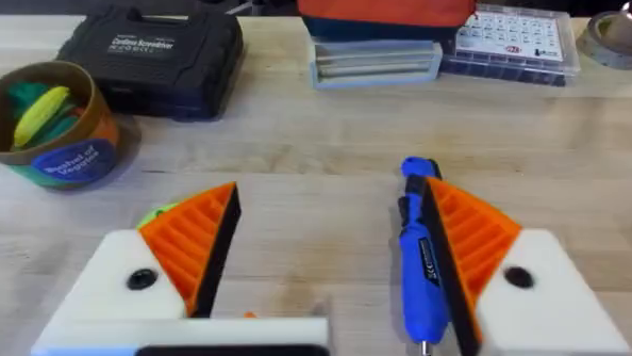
Question: Depth reading at the point at <411, 103>? (in inches)
Answer: Close to 21.5 inches.

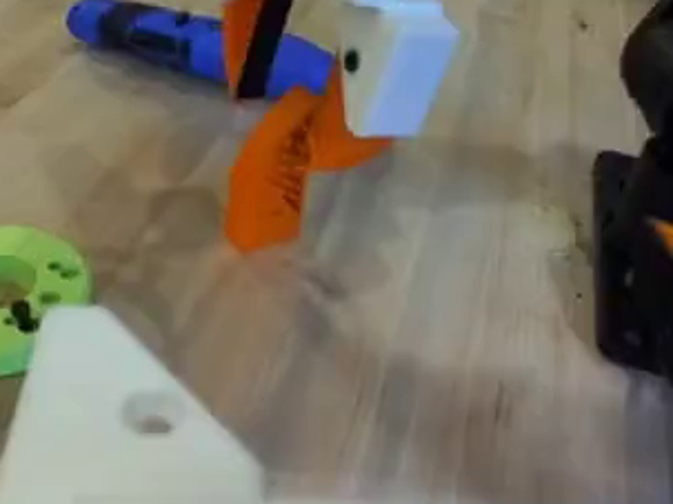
Question: Depth reading at the point at <363, 296>? (in inches)
Answer: Close to 16.9 inches.

